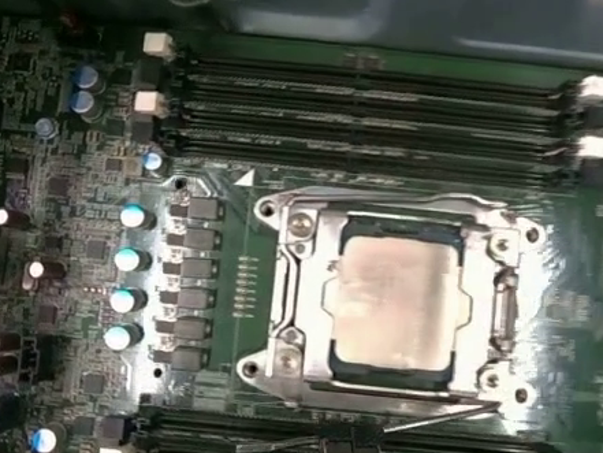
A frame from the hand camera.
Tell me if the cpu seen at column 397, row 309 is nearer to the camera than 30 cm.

yes

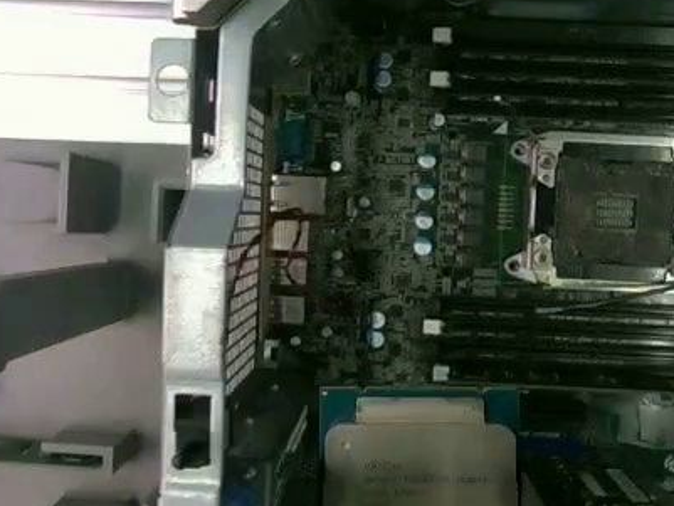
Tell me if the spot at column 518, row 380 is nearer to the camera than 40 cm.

yes

